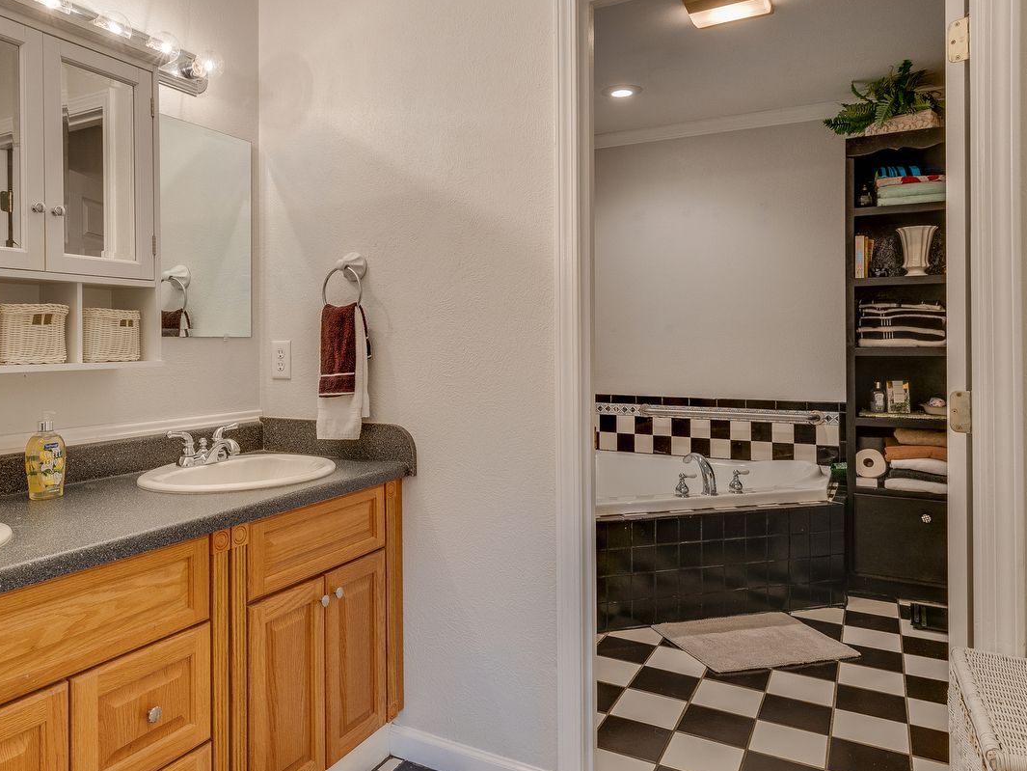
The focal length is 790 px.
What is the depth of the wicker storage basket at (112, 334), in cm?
194.0
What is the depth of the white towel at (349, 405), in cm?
221.7
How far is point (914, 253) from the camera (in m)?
3.529
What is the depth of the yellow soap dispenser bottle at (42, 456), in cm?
177.1
